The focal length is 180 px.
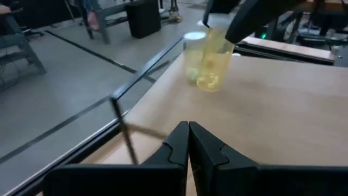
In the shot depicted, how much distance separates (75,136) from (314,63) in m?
1.677

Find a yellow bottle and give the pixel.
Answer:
[209, 66]

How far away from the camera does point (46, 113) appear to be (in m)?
1.790

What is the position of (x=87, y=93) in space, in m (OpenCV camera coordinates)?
(-1.004, -0.062, 2.004)

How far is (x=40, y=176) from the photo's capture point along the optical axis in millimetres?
283

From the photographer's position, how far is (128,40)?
3.239 meters

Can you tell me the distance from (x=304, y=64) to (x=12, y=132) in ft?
7.275

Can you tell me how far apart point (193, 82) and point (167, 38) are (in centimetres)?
313.5

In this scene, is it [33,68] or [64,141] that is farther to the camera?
[33,68]

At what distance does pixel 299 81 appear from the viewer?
0.222 meters

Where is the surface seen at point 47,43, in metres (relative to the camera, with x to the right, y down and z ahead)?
(-2.517, -1.105, 3.435)

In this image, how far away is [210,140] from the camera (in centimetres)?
7.7

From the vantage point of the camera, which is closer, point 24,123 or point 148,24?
point 24,123

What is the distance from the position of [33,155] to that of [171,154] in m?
1.797

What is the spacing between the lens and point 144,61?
2.556 meters

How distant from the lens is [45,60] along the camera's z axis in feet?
9.177

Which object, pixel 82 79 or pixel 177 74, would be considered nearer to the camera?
pixel 177 74

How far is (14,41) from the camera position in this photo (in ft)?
7.034

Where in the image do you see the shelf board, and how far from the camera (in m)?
(272,109), 0.189 m
